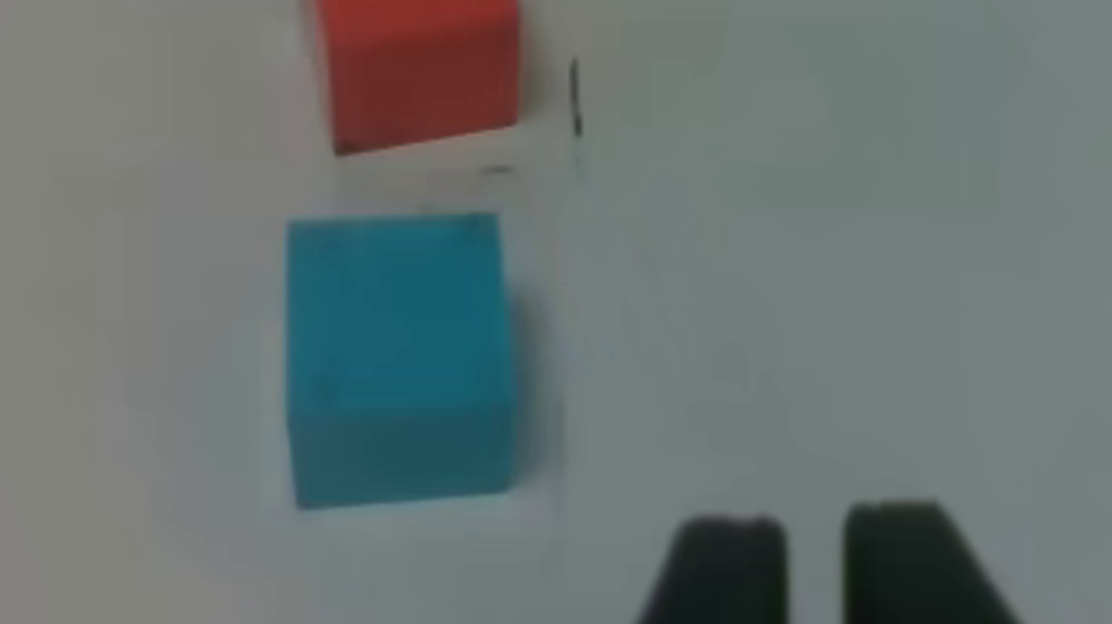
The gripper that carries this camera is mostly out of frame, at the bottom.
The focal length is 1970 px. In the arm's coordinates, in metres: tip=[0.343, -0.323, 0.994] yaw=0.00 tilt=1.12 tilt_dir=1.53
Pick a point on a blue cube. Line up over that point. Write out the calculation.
Blue cube: at (395, 303)
Going straight down, the gripper lands: below the image
Error right in the image ≈ -0.041 m
Error up in the image ≈ 0.158 m
Image right, in the arm's axes = (cos(yaw), sin(yaw)) = (cos(0.00), sin(0.00)) = (1.000, 0.000)
Image up, in the arm's axes = (-sin(yaw), cos(yaw)) = (0.000, 1.000)
Move = error right × image right + error up × image up = -0.041 × (1.000, 0.000) + 0.158 × (0.000, 1.000) = (-0.041, 0.158) m
New position = tip + move = (0.343, -0.323) + (-0.041, 0.158) = (0.302, -0.165) m
Distance to move = √((-0.041)² + 0.158²) = 0.163 m
Lined up before moving (within 0.02 m)? 0.163 ≥ 0.02, so no
